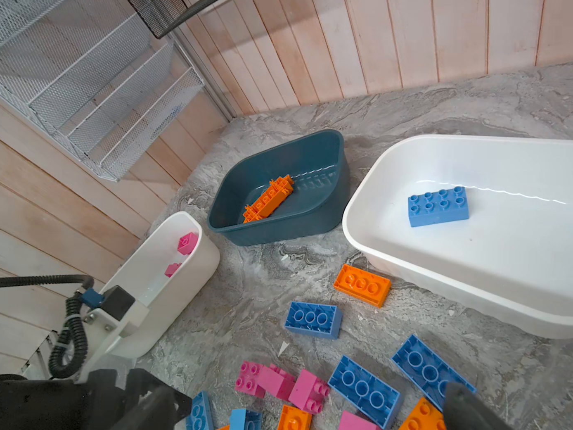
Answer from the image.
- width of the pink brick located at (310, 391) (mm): 35
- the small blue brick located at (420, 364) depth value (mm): 249
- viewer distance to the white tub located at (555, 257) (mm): 261
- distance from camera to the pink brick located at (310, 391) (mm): 273
